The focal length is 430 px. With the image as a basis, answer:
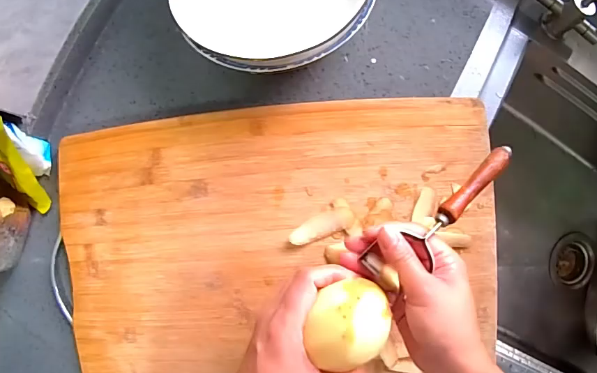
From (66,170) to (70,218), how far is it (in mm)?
55

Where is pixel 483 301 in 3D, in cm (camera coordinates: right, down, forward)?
(19.1, 11.6, 40.3)

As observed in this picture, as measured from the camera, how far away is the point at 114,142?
43.7 cm

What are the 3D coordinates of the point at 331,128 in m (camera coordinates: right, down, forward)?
(0.033, -0.058, 0.426)

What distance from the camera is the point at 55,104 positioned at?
455mm

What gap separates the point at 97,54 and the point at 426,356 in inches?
18.85

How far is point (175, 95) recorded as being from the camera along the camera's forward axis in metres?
0.458

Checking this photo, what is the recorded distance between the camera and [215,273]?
0.427 m

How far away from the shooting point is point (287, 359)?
294mm

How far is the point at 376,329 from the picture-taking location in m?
0.293

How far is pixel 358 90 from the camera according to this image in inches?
17.50

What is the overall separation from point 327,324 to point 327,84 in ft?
0.848

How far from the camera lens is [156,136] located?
0.437 meters

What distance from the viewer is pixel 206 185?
0.432 m

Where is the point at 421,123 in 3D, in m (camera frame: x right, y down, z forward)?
(0.122, -0.065, 0.420)

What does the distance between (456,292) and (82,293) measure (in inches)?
15.46
